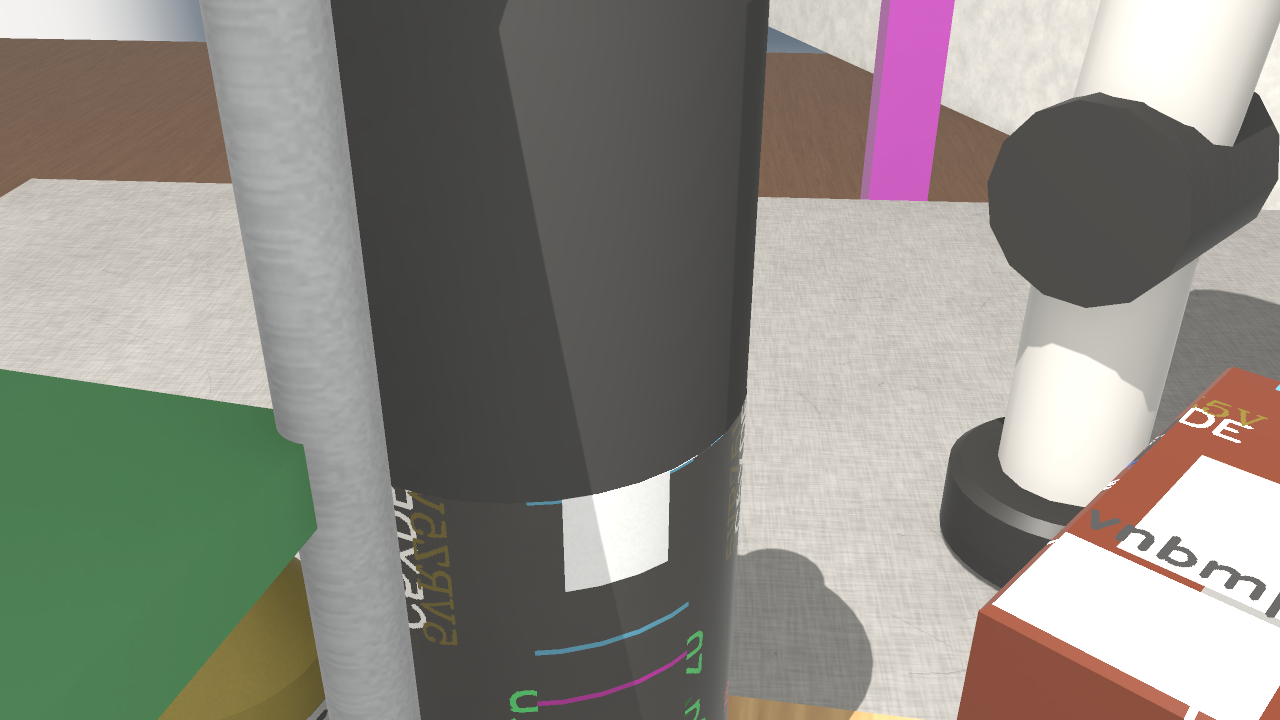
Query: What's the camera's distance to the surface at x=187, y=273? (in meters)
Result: about 0.646 m
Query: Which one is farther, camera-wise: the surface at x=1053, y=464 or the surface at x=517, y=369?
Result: the surface at x=1053, y=464
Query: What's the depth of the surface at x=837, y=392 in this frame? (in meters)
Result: about 0.527 m
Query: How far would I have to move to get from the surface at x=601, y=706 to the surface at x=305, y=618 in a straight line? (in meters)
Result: about 0.077 m
